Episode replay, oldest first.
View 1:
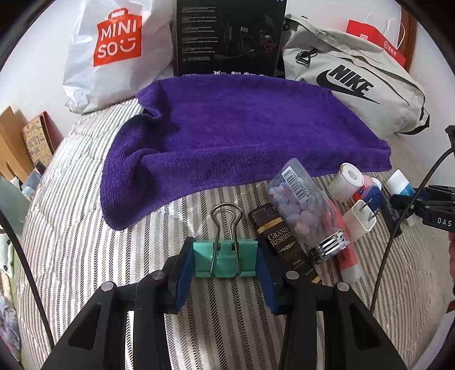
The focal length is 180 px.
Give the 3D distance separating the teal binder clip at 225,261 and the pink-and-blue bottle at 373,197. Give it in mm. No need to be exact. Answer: about 152 millimetres
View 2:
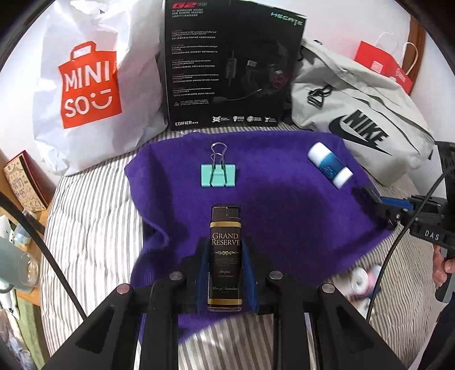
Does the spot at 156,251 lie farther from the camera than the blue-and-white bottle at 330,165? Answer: no
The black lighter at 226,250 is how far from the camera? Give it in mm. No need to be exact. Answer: about 115 millimetres
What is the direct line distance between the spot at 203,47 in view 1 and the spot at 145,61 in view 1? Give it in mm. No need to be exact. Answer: about 117 millimetres
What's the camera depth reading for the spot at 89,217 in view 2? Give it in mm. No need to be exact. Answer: about 181 millimetres
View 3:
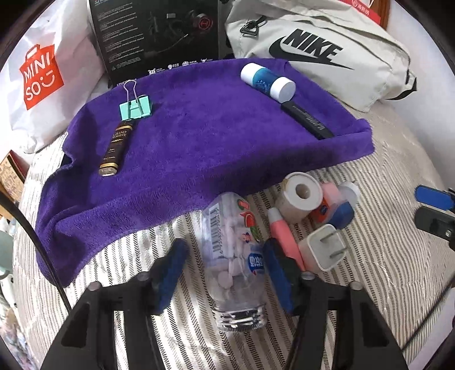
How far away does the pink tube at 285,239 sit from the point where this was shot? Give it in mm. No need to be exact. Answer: about 110 millimetres
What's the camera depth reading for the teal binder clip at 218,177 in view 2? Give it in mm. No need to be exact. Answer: about 211 millimetres
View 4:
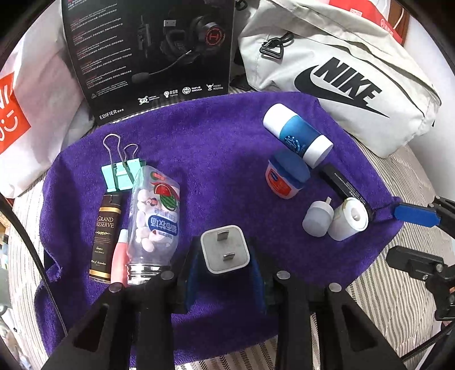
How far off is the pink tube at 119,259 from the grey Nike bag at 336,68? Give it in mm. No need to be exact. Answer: about 305 millimetres
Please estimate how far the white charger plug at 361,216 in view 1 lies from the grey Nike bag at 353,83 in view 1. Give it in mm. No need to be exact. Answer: about 300 millimetres
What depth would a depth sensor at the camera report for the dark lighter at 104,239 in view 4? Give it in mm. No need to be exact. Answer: about 113 millimetres
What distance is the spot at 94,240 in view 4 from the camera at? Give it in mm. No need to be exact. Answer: about 113 millimetres
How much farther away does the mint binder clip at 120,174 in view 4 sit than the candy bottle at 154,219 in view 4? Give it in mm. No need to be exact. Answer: about 35 millimetres
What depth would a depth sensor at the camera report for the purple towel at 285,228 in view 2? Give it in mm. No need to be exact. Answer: about 192 millimetres
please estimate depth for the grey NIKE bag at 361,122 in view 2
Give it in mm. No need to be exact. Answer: about 224 millimetres
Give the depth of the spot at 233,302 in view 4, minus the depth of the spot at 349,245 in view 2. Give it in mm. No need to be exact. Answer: -74 millimetres
